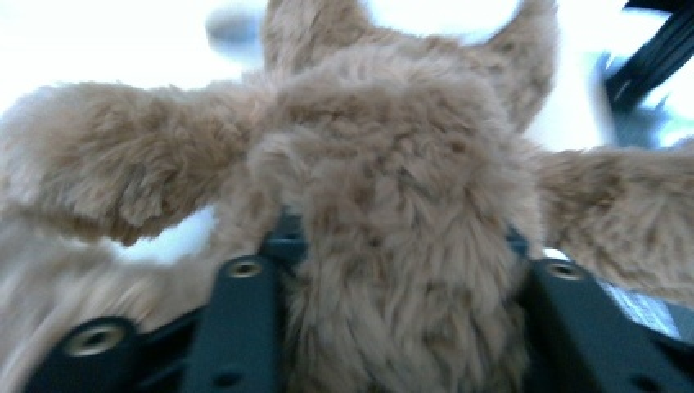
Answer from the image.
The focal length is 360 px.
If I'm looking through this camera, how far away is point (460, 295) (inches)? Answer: 3.2
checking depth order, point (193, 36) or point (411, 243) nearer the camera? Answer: point (411, 243)
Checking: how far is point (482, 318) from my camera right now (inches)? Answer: 3.1
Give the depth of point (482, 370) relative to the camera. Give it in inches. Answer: 3.0
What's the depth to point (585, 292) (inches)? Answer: 2.9
